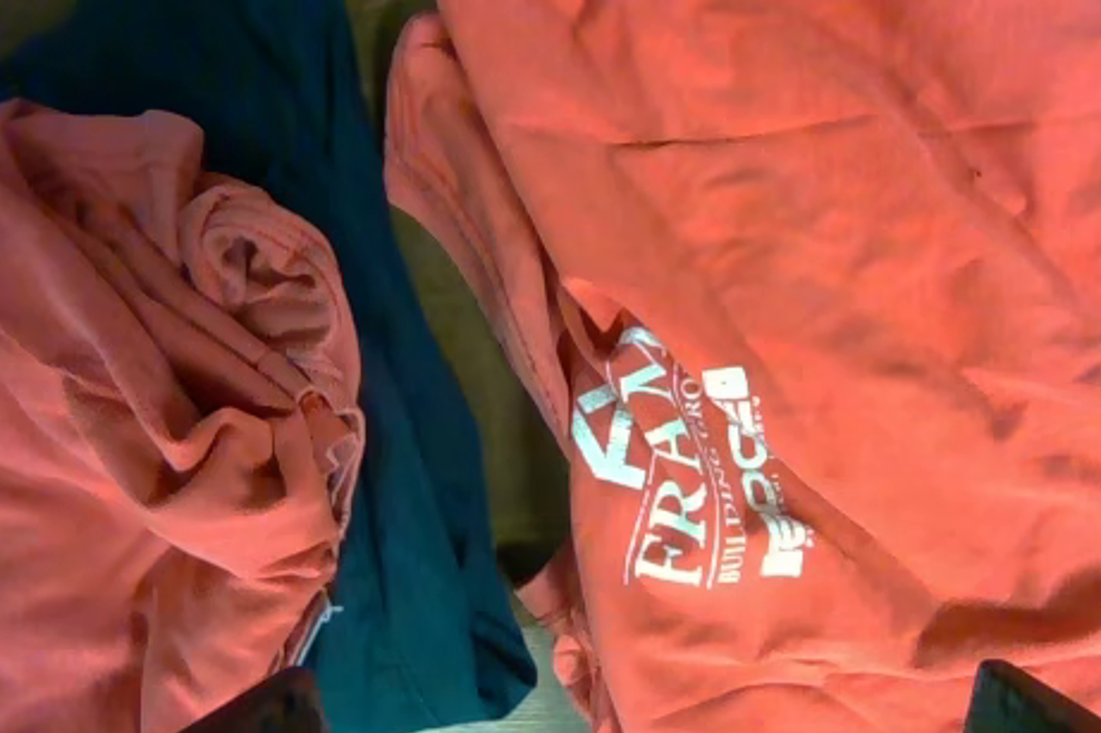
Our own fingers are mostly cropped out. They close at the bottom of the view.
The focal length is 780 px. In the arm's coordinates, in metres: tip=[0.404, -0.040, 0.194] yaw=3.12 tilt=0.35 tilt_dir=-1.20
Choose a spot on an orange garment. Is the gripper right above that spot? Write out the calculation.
Orange garment: at (127, 421)
Where the gripper would land: (720, 460)
Offset right in the image ≈ -0.153 m
Offset up in the image ≈ 0.020 m
Image right, in the arm's axes = (cos(yaw), sin(yaw)) = (cos(3.12), sin(3.12)) = (-1.000, 0.022)
Image up, in the arm's axes = (-sin(yaw), cos(yaw)) = (-0.022, -1.000)
Move = offset right · image right + offset up · image up = -0.153 · (-1.000, 0.022) + 0.020 · (-0.022, -1.000) = (0.153, -0.023) m
Target = tip + move = (0.404, -0.040) + (0.153, -0.023) = (0.557, -0.063) m
Distance to move = √(0.153² + (-0.023)²) = 0.155 m
Lined up (within 0.02 m)? 0.155 ≥ 0.02, so no
